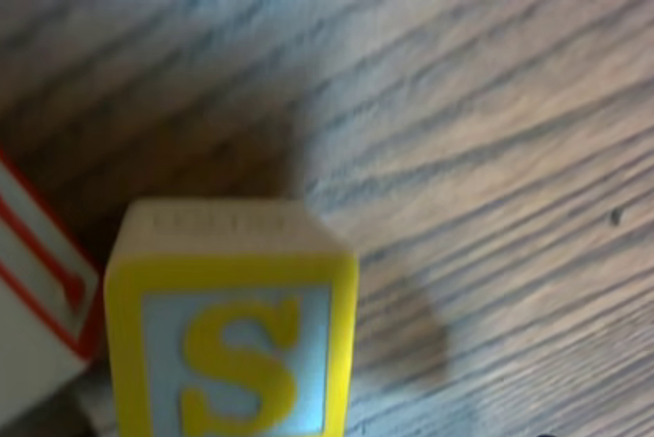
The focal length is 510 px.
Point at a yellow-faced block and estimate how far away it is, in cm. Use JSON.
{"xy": [232, 274], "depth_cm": 6.1}
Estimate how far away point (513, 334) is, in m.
0.11
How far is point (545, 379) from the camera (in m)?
0.12
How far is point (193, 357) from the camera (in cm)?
6.3
